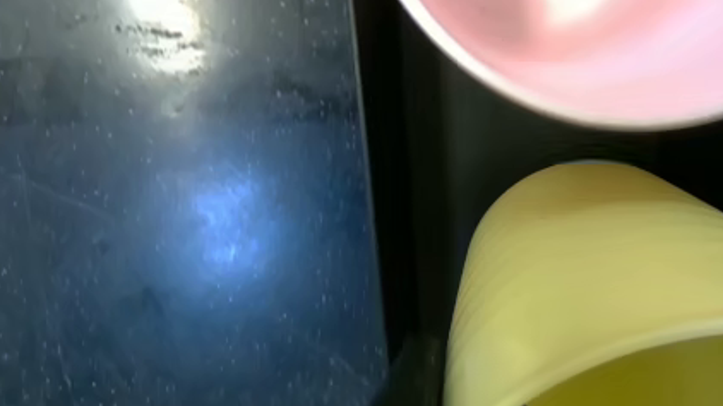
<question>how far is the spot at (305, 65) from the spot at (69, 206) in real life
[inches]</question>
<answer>3 in</answer>
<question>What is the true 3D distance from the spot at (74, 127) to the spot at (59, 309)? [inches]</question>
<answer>2 in</answer>
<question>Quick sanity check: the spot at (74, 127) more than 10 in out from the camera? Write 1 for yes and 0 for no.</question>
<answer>0</answer>
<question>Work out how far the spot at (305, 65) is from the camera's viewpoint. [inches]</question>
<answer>6 in</answer>
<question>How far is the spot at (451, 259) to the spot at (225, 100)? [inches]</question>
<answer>3 in</answer>
